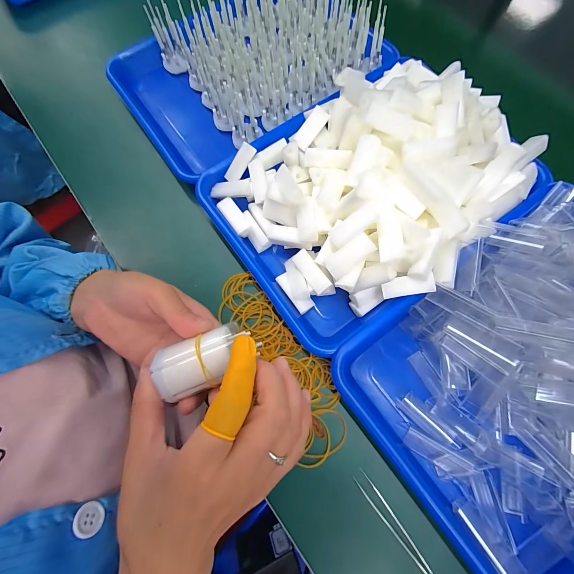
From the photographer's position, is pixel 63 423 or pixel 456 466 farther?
pixel 456 466

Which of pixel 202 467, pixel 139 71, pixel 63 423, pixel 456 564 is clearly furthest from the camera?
pixel 139 71

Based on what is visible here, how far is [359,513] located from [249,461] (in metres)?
0.17

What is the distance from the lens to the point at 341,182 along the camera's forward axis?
10.64 inches

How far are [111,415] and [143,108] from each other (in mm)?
379

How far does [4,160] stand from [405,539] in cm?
117.0

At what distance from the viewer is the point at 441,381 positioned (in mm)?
265

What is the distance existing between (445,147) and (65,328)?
374 millimetres

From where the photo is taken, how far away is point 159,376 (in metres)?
0.19

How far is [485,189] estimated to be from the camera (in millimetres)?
275

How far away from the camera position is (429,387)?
0.875ft

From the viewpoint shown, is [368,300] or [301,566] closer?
[368,300]

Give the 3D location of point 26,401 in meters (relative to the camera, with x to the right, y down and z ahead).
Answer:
(-0.190, 0.084, 0.206)

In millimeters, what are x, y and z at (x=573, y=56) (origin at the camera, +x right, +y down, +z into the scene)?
(1118, -900, 1105)

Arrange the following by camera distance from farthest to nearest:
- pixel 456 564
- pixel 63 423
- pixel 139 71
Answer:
pixel 139 71 → pixel 456 564 → pixel 63 423

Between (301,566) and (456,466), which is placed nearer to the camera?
(456,466)

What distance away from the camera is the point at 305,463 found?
10.21 inches

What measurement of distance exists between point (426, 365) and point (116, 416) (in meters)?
0.29

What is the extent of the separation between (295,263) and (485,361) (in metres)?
0.19

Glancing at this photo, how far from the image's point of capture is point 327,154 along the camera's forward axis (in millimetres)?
275

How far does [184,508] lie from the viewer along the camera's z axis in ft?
0.48

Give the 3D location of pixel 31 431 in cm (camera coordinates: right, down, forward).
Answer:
(-18.0, 10.2, 20.0)

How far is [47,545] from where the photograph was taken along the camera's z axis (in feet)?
0.56
